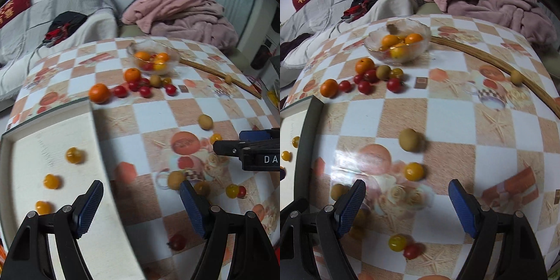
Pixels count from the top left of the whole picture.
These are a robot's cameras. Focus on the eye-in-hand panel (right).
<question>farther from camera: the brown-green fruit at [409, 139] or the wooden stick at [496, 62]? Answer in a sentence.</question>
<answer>I'd go with the wooden stick.</answer>
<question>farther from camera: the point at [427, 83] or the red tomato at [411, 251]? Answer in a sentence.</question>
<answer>I'd go with the point at [427, 83].</answer>
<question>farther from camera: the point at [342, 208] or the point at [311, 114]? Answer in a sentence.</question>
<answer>I'd go with the point at [311, 114].</answer>
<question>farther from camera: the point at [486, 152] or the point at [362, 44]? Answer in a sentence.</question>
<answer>I'd go with the point at [362, 44].</answer>
